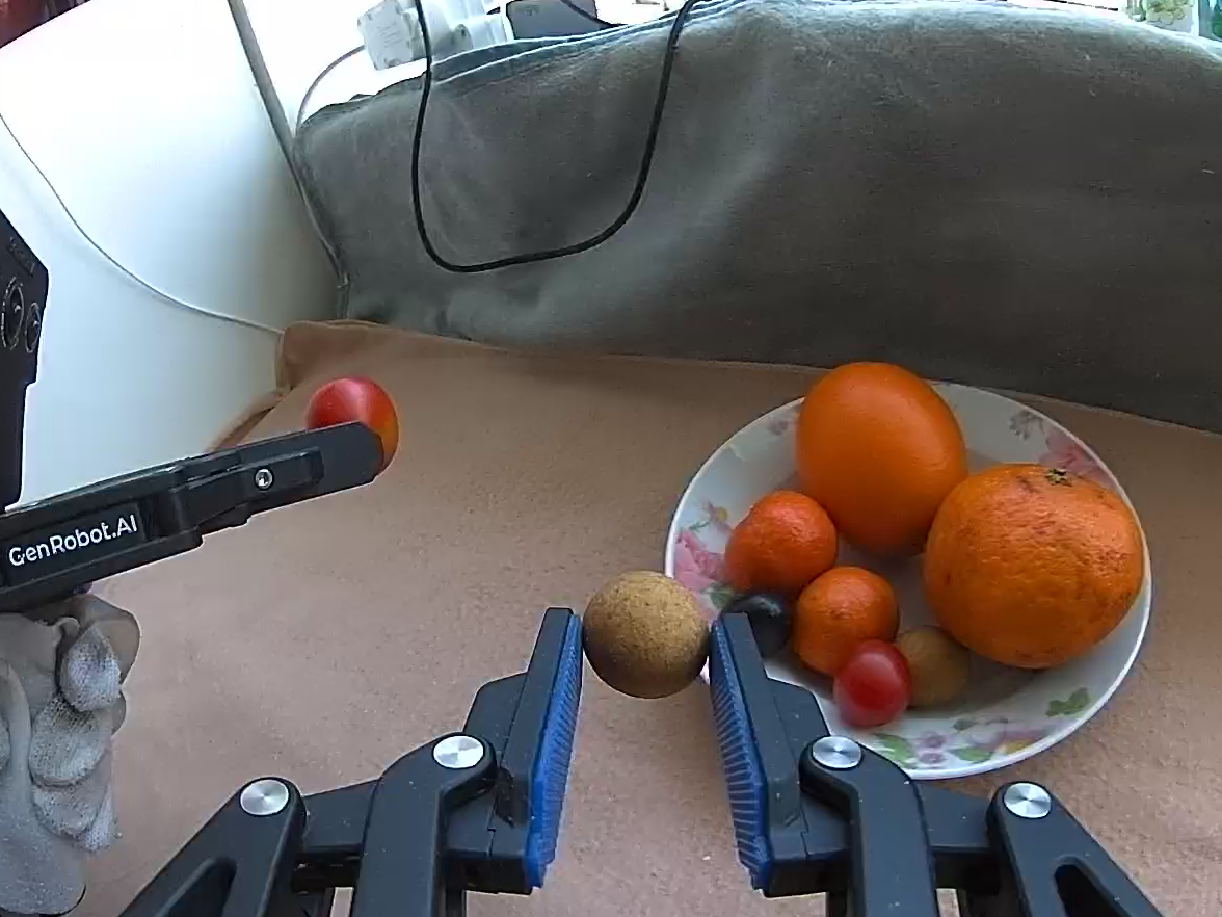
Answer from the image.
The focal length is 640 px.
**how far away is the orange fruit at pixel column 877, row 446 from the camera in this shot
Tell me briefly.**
I'd estimate 0.206 m.

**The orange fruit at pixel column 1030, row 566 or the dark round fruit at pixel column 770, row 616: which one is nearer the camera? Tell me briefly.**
The orange fruit is nearer.

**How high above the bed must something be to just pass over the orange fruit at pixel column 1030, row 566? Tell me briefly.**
It reaches 0.072 m.

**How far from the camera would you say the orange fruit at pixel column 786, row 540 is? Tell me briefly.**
Roughly 0.200 m from the viewpoint.

